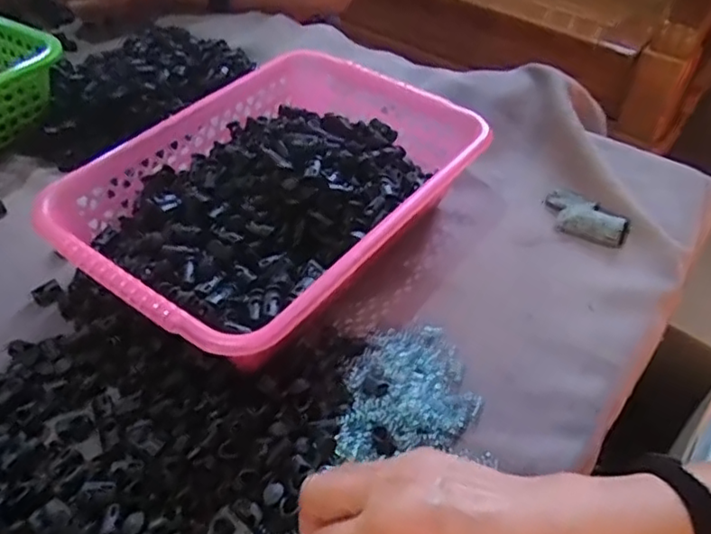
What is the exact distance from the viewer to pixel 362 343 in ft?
1.43

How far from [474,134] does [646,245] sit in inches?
6.79

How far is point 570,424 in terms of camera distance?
0.41 meters

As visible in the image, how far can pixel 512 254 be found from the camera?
1.708ft

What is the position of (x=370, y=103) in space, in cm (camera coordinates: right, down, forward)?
(1.4, -15.0, 57.8)

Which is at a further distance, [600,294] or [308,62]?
[308,62]

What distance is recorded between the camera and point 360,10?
5.120 feet

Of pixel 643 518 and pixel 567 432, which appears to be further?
pixel 567 432

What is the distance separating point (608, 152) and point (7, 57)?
0.60 meters

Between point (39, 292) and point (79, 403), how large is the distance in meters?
0.11

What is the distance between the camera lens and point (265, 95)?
0.58 m

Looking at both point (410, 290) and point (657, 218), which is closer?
point (410, 290)

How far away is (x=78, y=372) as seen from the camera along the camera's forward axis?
16.27 inches

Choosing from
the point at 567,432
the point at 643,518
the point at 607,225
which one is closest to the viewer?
the point at 643,518

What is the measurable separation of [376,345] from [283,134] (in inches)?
7.99

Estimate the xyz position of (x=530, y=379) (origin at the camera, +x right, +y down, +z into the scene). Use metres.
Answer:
(0.120, 0.077, 0.431)

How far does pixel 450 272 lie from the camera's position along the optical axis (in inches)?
19.80

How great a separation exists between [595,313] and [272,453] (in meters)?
0.27

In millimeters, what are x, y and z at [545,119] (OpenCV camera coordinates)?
(194, -150, 642)

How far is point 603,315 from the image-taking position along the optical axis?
0.48 metres

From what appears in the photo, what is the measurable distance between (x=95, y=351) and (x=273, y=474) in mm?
153

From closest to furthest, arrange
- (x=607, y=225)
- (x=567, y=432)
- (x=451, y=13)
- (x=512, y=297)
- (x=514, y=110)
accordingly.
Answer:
(x=567, y=432) < (x=512, y=297) < (x=607, y=225) < (x=514, y=110) < (x=451, y=13)

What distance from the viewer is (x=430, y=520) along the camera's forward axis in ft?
0.92
